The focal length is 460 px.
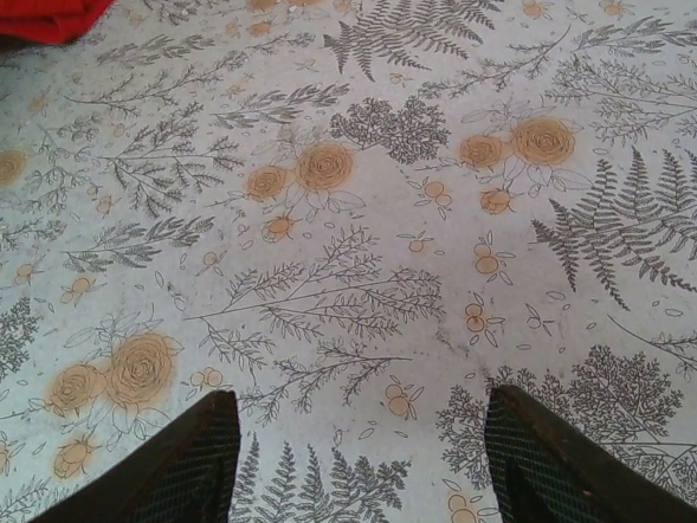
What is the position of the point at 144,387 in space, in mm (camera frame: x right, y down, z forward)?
(-117, 72, 265)

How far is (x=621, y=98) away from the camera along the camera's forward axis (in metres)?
0.305

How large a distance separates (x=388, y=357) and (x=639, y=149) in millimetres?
206

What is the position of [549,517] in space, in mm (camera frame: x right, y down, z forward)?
(34, 43, 77)

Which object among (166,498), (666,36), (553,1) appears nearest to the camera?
(166,498)

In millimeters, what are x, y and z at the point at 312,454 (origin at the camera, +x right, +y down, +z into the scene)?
(-18, 99, 236)

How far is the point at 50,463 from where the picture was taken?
25.3 cm

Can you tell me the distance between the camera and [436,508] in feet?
0.716

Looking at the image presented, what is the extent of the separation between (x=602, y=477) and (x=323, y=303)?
0.718 ft

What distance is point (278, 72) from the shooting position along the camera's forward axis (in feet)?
1.189

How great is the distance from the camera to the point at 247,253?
0.963ft

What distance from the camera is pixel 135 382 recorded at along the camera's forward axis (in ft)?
0.876

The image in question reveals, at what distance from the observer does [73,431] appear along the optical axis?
0.260m

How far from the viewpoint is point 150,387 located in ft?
0.868

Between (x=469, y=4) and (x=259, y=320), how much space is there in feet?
0.984

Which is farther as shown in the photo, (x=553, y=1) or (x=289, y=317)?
(x=553, y=1)

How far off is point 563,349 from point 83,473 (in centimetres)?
26.5

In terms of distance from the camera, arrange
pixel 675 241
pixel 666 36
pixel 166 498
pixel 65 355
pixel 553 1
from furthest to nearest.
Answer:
pixel 553 1 > pixel 666 36 > pixel 65 355 > pixel 675 241 > pixel 166 498

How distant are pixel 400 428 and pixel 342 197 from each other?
0.147 meters

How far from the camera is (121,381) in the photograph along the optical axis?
26.9 centimetres

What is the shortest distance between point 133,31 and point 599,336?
0.445 meters

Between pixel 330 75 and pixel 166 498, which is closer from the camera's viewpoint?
pixel 166 498

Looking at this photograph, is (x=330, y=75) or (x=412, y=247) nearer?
(x=412, y=247)
